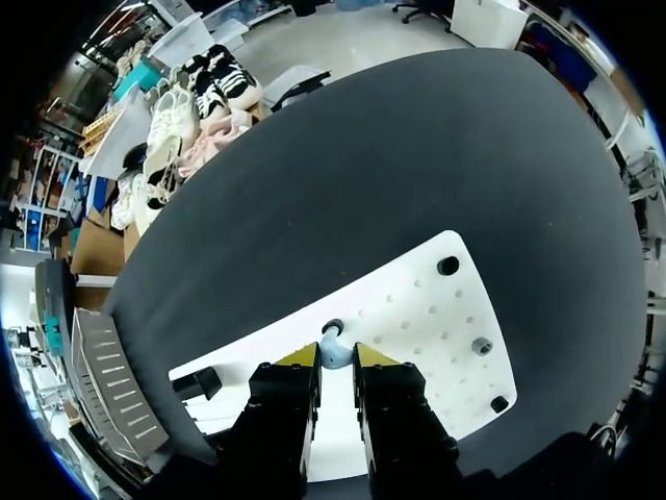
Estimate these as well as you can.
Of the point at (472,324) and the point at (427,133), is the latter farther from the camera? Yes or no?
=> yes
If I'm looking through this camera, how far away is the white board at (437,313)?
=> roughly 0.125 metres
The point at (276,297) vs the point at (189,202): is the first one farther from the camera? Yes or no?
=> no
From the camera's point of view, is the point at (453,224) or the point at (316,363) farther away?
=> the point at (453,224)
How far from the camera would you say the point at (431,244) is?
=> roughly 0.129 metres
